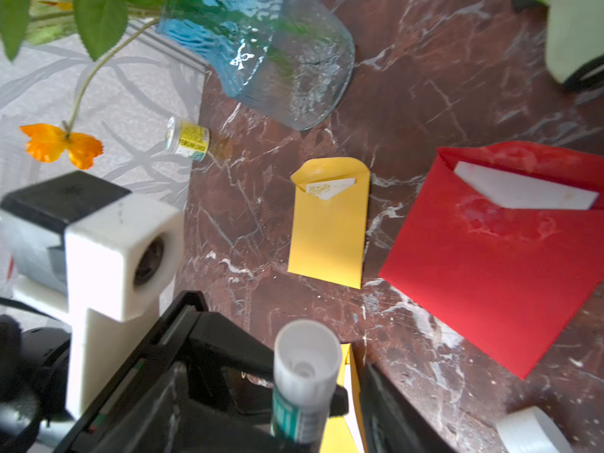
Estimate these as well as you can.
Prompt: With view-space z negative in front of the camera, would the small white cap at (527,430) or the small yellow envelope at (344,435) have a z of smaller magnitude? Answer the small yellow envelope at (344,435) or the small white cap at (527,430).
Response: The small white cap

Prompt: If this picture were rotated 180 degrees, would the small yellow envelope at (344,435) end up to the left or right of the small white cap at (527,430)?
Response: Right

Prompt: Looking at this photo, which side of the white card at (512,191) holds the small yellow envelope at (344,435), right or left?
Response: Left

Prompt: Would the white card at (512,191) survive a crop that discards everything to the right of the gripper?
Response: No

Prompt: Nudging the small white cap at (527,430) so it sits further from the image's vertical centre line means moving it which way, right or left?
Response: Right

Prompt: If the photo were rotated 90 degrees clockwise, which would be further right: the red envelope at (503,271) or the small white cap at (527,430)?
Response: The red envelope

